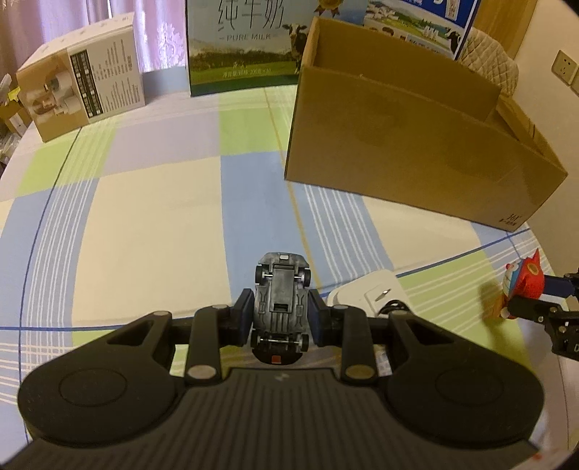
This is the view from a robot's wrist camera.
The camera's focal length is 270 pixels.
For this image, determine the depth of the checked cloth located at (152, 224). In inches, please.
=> 9.0 inches
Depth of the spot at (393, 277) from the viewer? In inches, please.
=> 7.8 inches
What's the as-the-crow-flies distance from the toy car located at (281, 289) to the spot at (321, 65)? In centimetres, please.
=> 34.5 centimetres
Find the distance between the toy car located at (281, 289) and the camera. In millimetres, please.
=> 143 millimetres
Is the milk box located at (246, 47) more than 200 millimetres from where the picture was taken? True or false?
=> true
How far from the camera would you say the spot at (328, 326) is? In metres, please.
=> 0.101 metres
